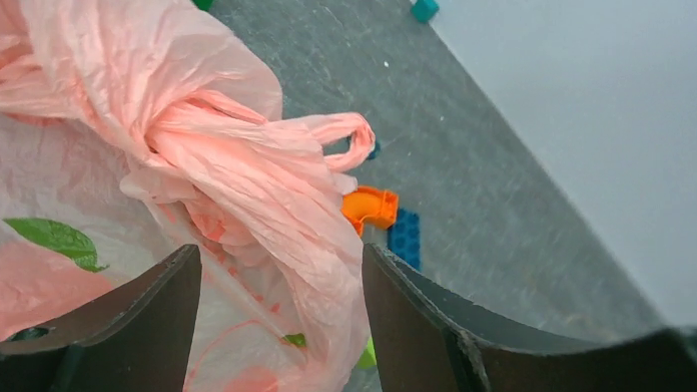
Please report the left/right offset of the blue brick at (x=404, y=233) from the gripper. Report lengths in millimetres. right by 114 millimetres
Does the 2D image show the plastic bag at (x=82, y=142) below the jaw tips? no
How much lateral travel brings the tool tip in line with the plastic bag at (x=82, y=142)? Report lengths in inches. left by 4.1 inches
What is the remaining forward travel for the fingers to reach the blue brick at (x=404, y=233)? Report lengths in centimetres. 15.7 centimetres
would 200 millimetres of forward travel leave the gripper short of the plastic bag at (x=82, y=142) no
